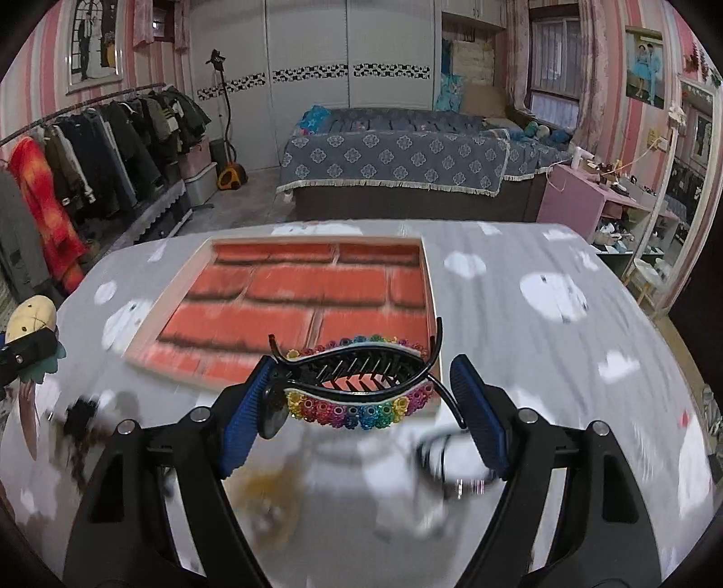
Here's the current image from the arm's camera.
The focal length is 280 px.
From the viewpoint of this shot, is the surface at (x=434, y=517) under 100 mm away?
no
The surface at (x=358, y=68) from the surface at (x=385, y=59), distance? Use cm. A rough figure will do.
roughly 34 cm
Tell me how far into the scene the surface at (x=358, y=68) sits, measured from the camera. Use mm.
roughly 2482 mm
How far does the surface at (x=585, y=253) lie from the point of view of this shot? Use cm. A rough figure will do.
roughly 38 cm
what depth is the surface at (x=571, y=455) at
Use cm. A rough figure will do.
roughly 5 cm
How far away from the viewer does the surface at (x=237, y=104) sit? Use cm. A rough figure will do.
roughly 259 cm
